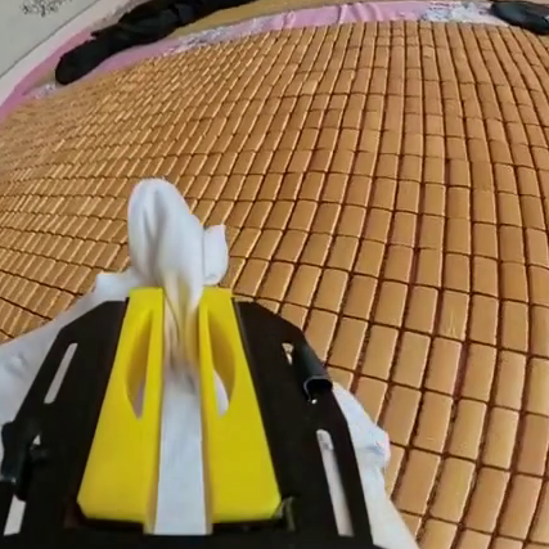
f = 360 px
Is the spot at pixel (x=453, y=98) nearer to the point the photo was taken from than the spot at pixel (x=424, y=194)? Reply YES or NO. NO.
Estimate how far from the lens the spot at pixel (x=458, y=378) is. Give it in cm. Roughly is fine. Tell me briefly. That's 22 cm.
I wonder if the spot at pixel (x=296, y=84) is further away from the camera than the spot at pixel (x=487, y=184). Reply YES or NO. YES.
Give me the depth of the spot at pixel (x=50, y=27). Give it in cm. Roughly is fine. Tell me briefly. Estimated at 112 cm.
What's the z-distance of the spot at pixel (x=216, y=37) from the camera, in cm? Roughly is fine. Tell me briefly. 70 cm from the camera.
How far would I have to move to get from the spot at pixel (x=458, y=378) to the spot at pixel (x=50, y=27) in a straight line, in cm? Roughly is fine. Tell me briefly. Just about 176 cm.
